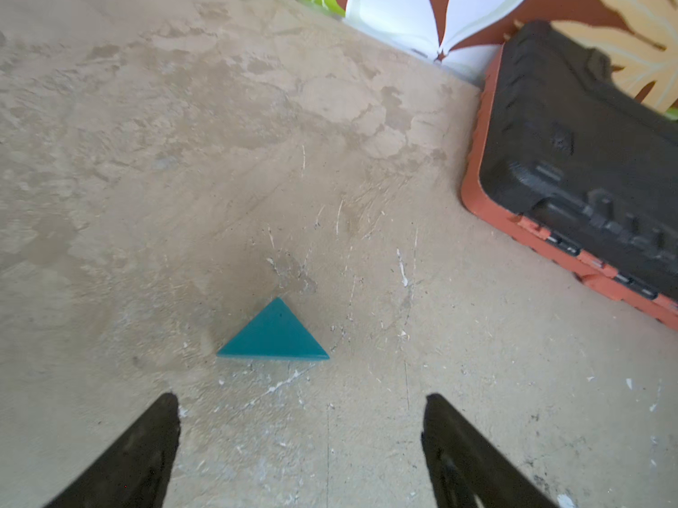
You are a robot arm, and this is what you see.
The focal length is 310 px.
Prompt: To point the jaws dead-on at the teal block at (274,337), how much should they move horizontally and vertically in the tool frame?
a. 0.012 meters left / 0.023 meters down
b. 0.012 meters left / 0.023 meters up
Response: a

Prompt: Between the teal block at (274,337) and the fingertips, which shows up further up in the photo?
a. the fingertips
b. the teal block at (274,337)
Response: b

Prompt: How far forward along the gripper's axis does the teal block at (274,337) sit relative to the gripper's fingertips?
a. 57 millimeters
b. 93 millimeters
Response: a

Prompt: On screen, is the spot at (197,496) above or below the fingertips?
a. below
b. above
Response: a

